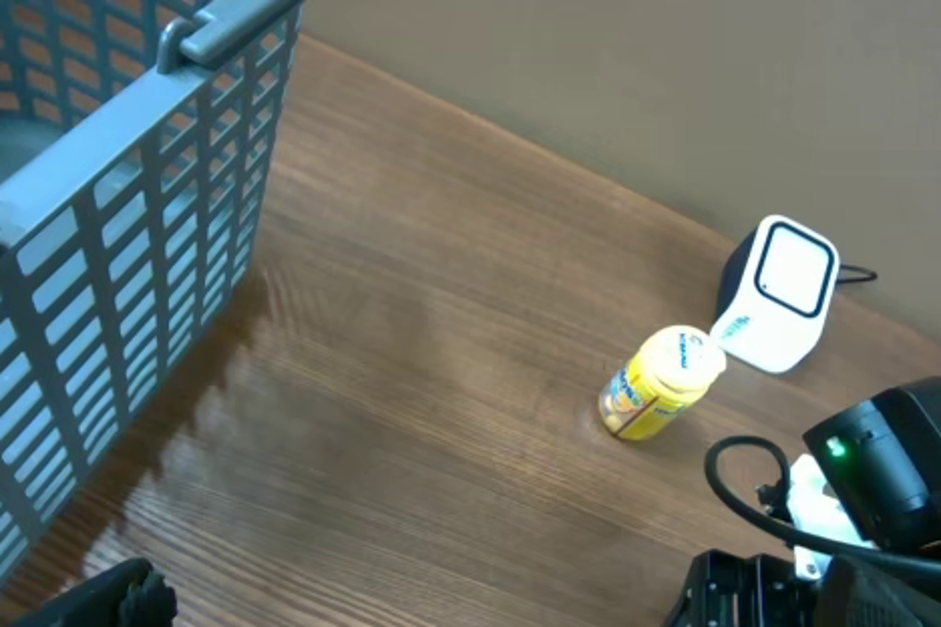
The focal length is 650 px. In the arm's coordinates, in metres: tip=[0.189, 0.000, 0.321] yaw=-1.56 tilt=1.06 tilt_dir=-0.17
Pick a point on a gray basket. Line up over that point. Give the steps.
Gray basket: pixel (35, 298)
Where the gripper would land: below the picture
Gap right in the picture ≈ -0.128 m
Gap up in the picture ≈ 0.118 m
Picture right, in the arm's axes = (cos(yaw), sin(yaw)) = (cos(-1.56), sin(-1.56)) = (0.011, -1.000)
Picture up, in the arm's axes = (-sin(yaw), cos(yaw)) = (1.000, 0.011)
Move = gap right * picture right + gap up * picture up = -0.128 * (0.011, -1.000) + 0.118 * (1.000, 0.011) = (0.117, 0.129) m
Target = tip + move = (0.189, 0.000) + (0.117, 0.129) = (0.306, 0.129) m
Length of the move = sqrt(0.117^2 + 0.129^2) = 0.174 m
Lined up to begin with (within 0.02 m)? 0.174 >= 0.02, so no
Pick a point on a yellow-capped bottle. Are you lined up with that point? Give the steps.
Yellow-capped bottle: pixel (664, 380)
Where the gripper would land: below the picture
Gap right in the picture ≈ 0.207 m
Gap up in the picture ≈ 0.219 m
Picture right, in the arm's axes = (cos(yaw), sin(yaw)) = (cos(-1.56), sin(-1.56)) = (0.011, -1.000)
Picture up, in the arm's axes = (-sin(yaw), cos(yaw)) = (1.000, 0.011)
Move = gap right * picture right + gap up * picture up = 0.207 * (0.011, -1.000) + 0.219 * (1.000, 0.011) = (0.221, -0.205) m
Target = tip + move = (0.189, 0.000) + (0.221, -0.205) = (0.410, -0.205) m
Length of the move = sqrt(0.221^2 + (-0.205)^2) = 0.301 m
Lined up (within 0.02 m)? 0.301 >= 0.02, so no
